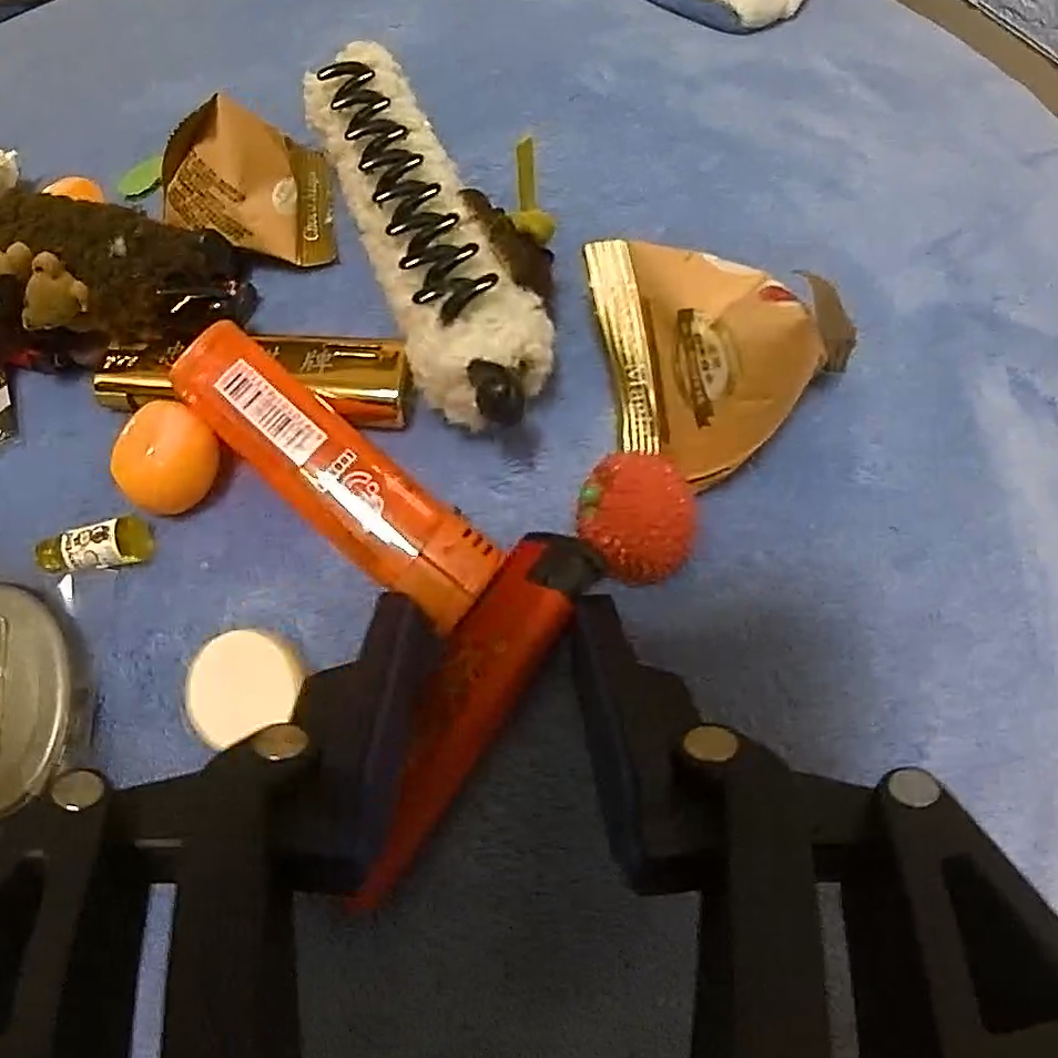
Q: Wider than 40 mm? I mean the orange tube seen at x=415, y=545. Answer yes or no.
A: no
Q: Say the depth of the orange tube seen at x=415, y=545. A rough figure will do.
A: That's 125 mm.
